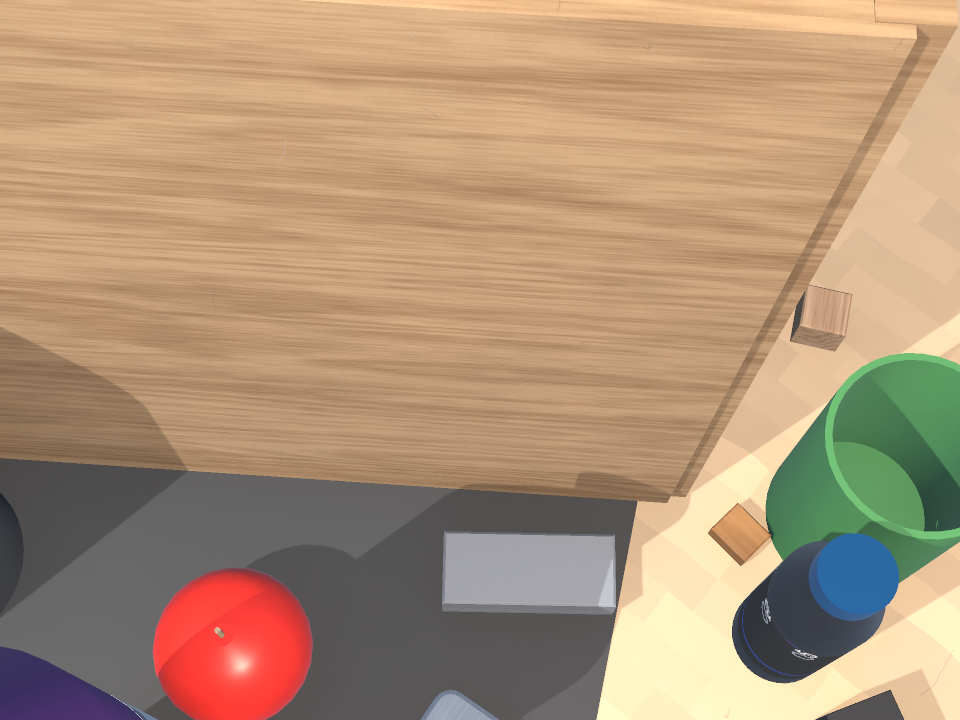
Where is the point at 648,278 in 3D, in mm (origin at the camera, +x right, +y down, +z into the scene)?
(51, -24, 413)

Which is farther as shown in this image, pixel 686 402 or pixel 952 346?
pixel 952 346

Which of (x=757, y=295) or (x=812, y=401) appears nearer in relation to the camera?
(x=757, y=295)

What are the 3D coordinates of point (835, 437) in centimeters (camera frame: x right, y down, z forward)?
(16.8, 3.7, 64.7)

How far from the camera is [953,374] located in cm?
55.5

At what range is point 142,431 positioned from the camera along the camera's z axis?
0.59m

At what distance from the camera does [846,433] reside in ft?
2.11

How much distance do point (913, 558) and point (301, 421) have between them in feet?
0.84

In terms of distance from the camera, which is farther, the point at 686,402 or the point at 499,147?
the point at 686,402

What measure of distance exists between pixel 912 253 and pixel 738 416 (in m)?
0.13

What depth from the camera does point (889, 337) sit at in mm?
678

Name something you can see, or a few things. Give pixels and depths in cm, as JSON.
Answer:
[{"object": "bottle", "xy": [815, 607], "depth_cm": 51.7}, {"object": "block", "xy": [529, 573], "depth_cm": 61.3}]

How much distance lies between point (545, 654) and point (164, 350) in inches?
9.19

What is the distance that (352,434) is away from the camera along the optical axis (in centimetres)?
57.9

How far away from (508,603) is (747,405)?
6.13 inches

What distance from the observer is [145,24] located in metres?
0.30

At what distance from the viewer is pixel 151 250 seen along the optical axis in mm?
418

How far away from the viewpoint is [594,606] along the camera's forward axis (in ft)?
2.00
